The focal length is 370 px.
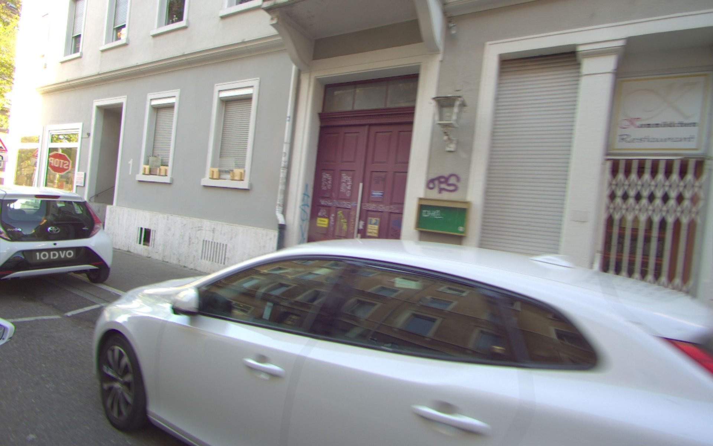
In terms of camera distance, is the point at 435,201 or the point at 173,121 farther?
the point at 173,121

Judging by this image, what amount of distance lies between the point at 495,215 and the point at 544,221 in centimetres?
60

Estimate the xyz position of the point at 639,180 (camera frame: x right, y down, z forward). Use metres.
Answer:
(3.26, -0.58, 4.25)

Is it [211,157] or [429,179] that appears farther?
[211,157]

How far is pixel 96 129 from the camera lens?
1074 cm

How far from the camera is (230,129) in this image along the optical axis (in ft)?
25.7

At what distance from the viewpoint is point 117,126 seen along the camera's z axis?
36.8 feet

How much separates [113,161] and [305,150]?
26.3 ft

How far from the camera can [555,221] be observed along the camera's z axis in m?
4.64

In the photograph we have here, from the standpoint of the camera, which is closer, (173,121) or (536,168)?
(536,168)

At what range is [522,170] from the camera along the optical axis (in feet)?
15.9

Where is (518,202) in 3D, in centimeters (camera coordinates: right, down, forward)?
(213, -39, 486)

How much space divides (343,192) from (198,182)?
12.0 ft

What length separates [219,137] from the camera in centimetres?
797

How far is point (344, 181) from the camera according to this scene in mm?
6480

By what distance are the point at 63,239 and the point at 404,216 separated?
5.06 m

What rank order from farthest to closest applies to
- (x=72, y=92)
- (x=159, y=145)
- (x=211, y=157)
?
1. (x=72, y=92)
2. (x=159, y=145)
3. (x=211, y=157)

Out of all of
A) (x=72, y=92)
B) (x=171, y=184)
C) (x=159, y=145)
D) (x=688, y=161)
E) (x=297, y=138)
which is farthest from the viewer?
(x=72, y=92)

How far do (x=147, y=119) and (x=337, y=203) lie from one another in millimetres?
6042

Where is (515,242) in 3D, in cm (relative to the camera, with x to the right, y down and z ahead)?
(210, 12, 486)

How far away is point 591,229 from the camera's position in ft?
14.1

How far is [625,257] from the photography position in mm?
5104

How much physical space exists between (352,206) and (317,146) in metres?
1.31
